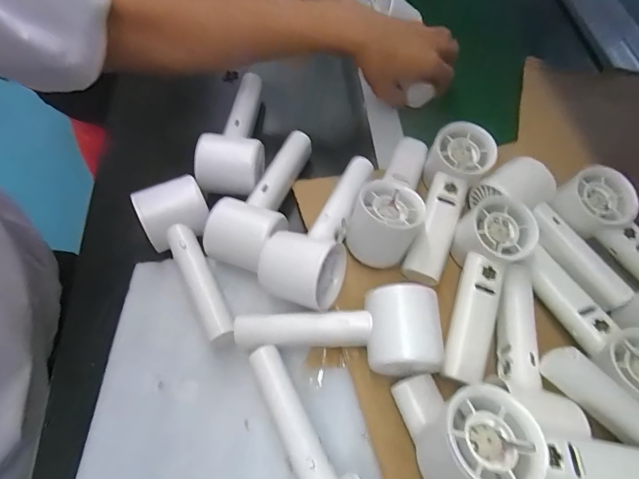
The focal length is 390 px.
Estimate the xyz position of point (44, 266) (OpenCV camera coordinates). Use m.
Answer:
(-0.277, 0.027, 0.397)

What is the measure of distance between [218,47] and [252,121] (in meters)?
0.145

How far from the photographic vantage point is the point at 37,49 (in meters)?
0.269

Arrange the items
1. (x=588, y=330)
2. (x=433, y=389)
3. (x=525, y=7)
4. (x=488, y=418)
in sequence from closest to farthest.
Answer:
(x=488, y=418)
(x=433, y=389)
(x=588, y=330)
(x=525, y=7)

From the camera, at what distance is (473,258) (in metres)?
0.332

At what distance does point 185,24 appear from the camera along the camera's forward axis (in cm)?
35.4

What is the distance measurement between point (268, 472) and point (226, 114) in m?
0.431

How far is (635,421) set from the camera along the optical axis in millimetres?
259

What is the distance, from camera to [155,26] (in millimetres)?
352

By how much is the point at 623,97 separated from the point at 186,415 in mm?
595

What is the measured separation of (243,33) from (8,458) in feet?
1.327

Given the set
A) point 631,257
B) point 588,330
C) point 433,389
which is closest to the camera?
point 433,389

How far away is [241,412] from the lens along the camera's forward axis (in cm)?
30.5

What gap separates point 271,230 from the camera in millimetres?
332

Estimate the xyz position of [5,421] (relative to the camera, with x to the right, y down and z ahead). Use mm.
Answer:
(-242, 141, 304)

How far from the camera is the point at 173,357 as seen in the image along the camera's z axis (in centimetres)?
32.8

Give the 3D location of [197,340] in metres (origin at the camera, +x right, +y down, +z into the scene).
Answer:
(-0.104, 0.085, 0.334)

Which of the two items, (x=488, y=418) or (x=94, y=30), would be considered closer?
(x=488, y=418)

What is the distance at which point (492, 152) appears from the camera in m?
0.376

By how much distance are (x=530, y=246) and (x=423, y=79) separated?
0.230m

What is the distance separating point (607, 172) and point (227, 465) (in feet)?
1.342

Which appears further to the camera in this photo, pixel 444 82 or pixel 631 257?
pixel 444 82

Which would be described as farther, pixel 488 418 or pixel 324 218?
pixel 324 218
